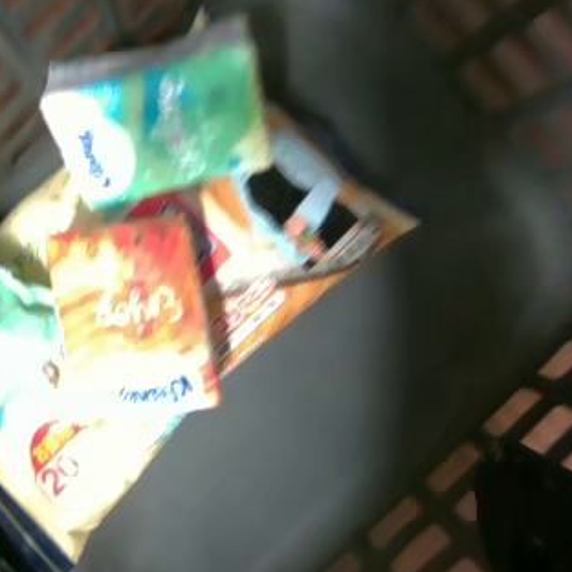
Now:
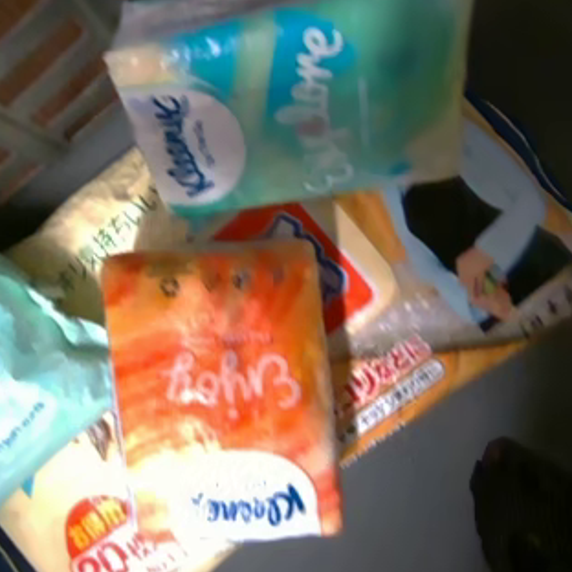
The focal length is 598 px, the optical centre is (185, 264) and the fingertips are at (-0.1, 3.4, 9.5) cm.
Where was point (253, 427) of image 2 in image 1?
[153, 337]
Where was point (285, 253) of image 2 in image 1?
[166, 222]
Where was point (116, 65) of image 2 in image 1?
[46, 107]
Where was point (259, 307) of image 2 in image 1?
[151, 256]
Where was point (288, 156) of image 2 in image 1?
[162, 160]
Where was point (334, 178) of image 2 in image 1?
[192, 173]
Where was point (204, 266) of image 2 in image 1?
[114, 234]
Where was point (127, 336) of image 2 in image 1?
[66, 285]
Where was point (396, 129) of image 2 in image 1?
[224, 138]
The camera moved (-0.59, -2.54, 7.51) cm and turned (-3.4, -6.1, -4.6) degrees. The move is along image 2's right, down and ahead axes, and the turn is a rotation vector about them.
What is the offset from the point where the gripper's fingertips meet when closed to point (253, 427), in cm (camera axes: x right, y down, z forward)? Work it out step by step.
Same point in image 1: (153, 337)
Lens distortion: small
Without the rotation = (153, 337) rotated by (3.4, 6.1, 4.6) degrees = (212, 301)
Disparity in y = 301 - 427 = -126 px
Pixels from centre = 301 - 264 = 37 px
Depth = (focal length * move down - pixels from centre * move ahead) / disparity = (598 * (-2.54) - 37 * 7.51) / (-126) = (-1518.92 - 277.87) / (-126) = -1796.79 / (-126) = 14.3 cm
Right of the camera = (x - centre x) * depth / focal length = (253 - 185) * 14.3 / 598 = 1.6 cm
Down from the camera = (y - centre y) * depth / focal length = (427 - 264) * 14.3 / 598 = 3.9 cm
Offset = (right, down, depth) - fingertips = (1.6, 3.9, 14.3) - (-0.1, 3.4, 9.5) = (1.7, 0.5, 4.8) cm
Between the fingers? no
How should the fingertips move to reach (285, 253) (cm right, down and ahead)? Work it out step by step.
Same point in image 1: (166, 222)
Lens distortion: small
Without the rotation = (166, 222) rotated by (3.4, 6.1, 4.6) degrees = (235, 187)
Disparity in y = 187 - 253 = -66 px
Pixels from centre = 187 - 264 = -77 px
Depth = (focal length * move down - pixels from centre * move ahead) / disparity = (598 * (-2.54) - (-77) * 7.51) / (-66) = (-1518.92 - (-578.27)) / (-66) = -940.65 / (-66) = 14.3 cm
Right of the camera = (x - centre x) * depth / focal length = (285 - 185) * 14.3 / 598 = 2.4 cm
Down from the camera = (y - centre y) * depth / focal length = (253 - 264) * 14.3 / 598 = -0.3 cm
Offset = (right, down, depth) - fingertips = (2.4, -0.3, 14.3) - (-0.1, 3.4, 9.5) = (2.5, -3.7, 4.8) cm
Between the fingers? no
